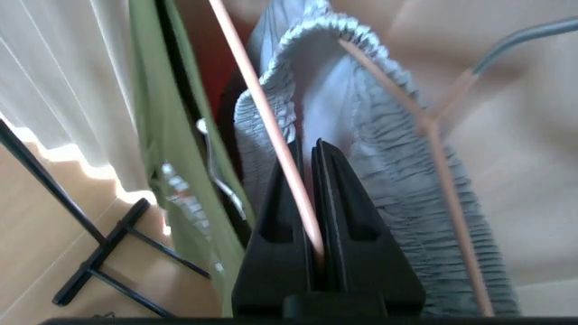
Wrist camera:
the spot at pixel x=523, y=94 depth from viewpoint (m): 0.260
direct distance the spot at pixel x=64, y=307–the spot at pixel x=558, y=72 (m): 1.208
the spot at pixel x=58, y=244 camera distance (m): 0.942
the spot at pixel x=146, y=262 vs the spot at pixel x=562, y=60 nearer: spot at pixel x=562, y=60
the spot at pixel x=64, y=307 distance to camera (m): 0.868
the spot at pixel x=558, y=72 distance to camera (m): 0.237
the spot at pixel x=536, y=62 z-depth (m): 0.238
